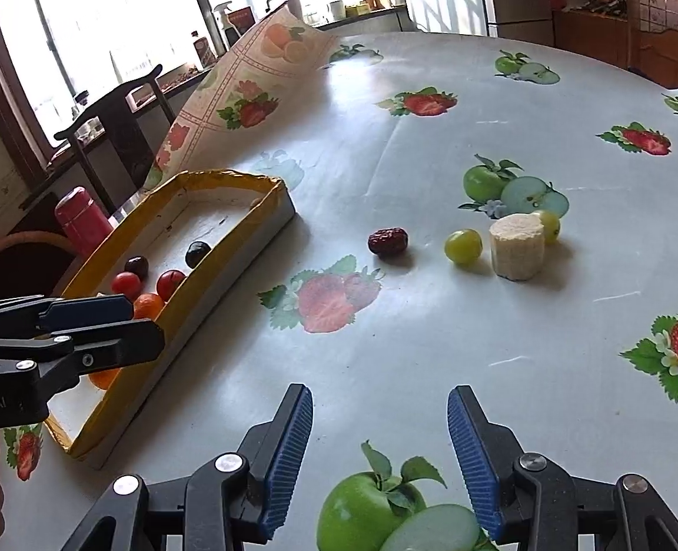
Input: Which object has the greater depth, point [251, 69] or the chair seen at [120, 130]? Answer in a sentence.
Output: Given point [251, 69] and the chair seen at [120, 130], the farther one from the lens is the chair seen at [120, 130].
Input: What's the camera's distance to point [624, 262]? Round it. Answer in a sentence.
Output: The camera's distance to point [624, 262] comes out to 0.19m.
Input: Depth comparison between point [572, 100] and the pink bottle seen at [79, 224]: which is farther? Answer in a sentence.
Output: Of point [572, 100] and the pink bottle seen at [79, 224], the more remote from the camera is the pink bottle seen at [79, 224].
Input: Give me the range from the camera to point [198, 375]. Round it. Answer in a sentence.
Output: Measured from the camera, point [198, 375] is 0.24m away.
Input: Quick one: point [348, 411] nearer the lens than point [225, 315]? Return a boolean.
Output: true
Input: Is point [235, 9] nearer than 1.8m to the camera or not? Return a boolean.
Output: true
